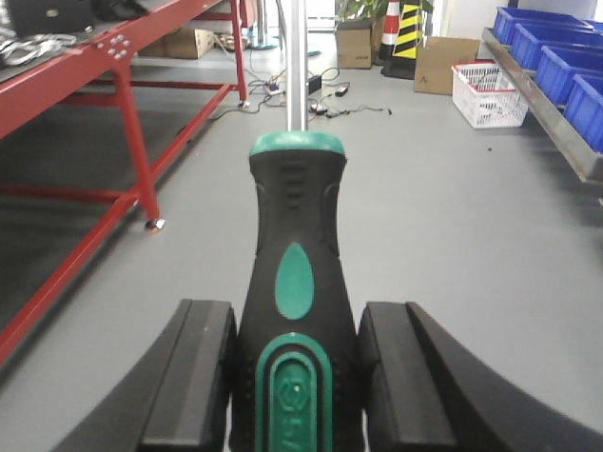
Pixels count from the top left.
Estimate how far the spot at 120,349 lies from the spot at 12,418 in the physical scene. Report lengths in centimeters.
My estimate is 32.0 centimeters.

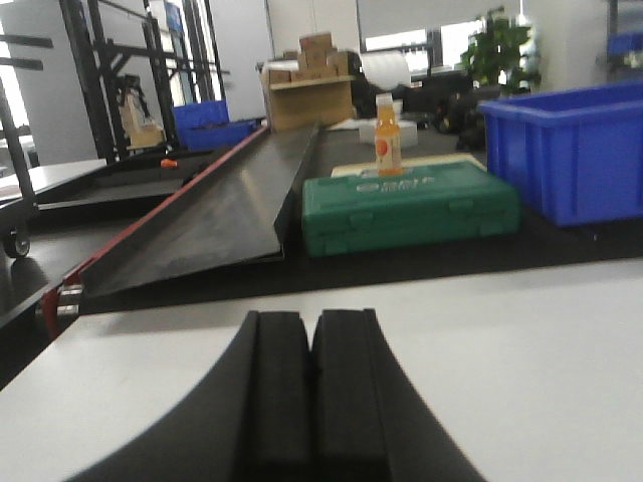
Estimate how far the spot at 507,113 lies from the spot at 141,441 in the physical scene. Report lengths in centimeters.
My estimate is 91.6 centimeters.

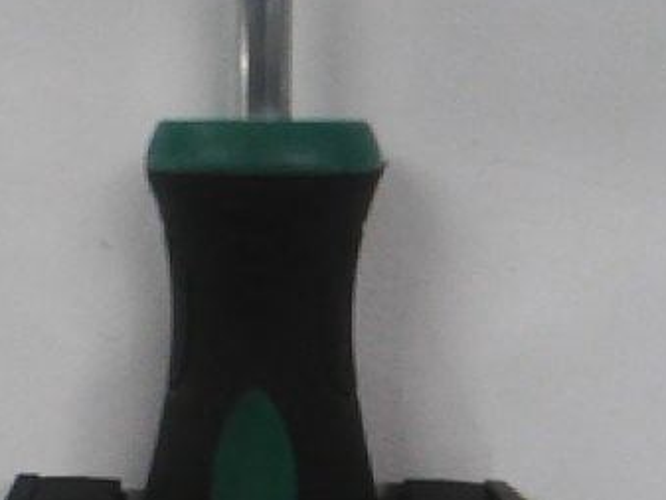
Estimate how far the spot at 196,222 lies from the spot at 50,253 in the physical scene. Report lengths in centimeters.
My estimate is 2.8 centimeters.

